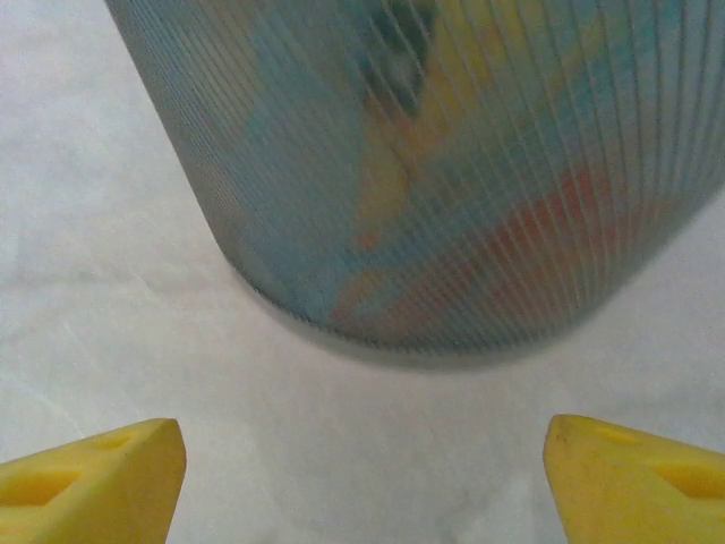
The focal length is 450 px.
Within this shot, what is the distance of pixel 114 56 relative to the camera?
0.323 m

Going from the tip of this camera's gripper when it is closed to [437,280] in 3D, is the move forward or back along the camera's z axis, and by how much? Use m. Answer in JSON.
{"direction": "forward", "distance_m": 0.032}

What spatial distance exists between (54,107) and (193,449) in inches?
9.91

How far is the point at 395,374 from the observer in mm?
174

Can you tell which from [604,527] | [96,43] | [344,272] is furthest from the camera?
[96,43]

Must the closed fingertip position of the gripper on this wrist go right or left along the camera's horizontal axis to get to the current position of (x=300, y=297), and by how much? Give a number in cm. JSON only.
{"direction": "left", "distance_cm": 2.1}

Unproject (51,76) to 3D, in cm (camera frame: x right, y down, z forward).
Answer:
(-21.2, -13.7, 30.6)

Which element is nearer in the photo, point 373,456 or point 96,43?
point 373,456

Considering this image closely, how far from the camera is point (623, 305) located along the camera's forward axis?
19.4 cm

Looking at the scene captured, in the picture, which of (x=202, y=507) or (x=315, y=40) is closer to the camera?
(x=315, y=40)

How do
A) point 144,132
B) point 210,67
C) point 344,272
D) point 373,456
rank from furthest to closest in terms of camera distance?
1. point 144,132
2. point 373,456
3. point 344,272
4. point 210,67

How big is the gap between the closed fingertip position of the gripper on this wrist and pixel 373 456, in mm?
70

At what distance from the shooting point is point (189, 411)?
0.165 metres

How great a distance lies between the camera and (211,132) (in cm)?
11.4

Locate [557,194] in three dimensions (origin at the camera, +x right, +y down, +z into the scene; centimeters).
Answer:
(4.3, -1.7, 9.5)

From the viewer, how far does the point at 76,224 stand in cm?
22.2

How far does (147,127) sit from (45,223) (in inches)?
3.39

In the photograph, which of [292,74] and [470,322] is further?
[470,322]

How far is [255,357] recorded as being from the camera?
0.179 m

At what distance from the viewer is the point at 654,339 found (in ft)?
0.605

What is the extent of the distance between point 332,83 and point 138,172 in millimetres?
201

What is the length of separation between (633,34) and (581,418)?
0.067m

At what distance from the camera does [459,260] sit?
0.381 ft

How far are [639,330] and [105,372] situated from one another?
219 millimetres

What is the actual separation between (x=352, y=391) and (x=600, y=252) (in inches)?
3.90

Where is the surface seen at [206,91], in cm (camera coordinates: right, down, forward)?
(-3.5, -4.3, 10.3)

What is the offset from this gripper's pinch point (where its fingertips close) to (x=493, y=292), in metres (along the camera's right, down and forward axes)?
(0.038, -0.029, 0.036)
